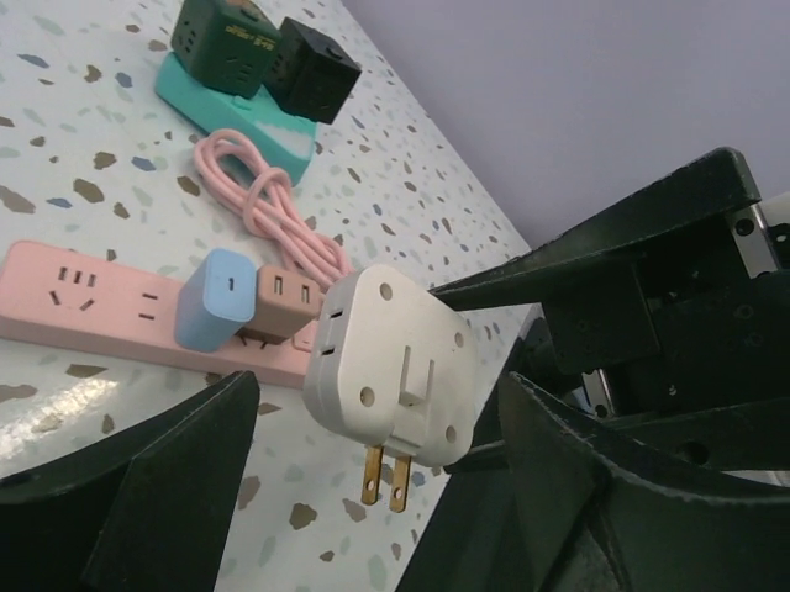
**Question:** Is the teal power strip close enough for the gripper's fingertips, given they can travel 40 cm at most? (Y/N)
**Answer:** Y

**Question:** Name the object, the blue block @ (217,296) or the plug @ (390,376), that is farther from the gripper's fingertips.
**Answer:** the blue block

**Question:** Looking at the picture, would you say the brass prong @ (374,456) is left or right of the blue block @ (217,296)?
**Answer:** right

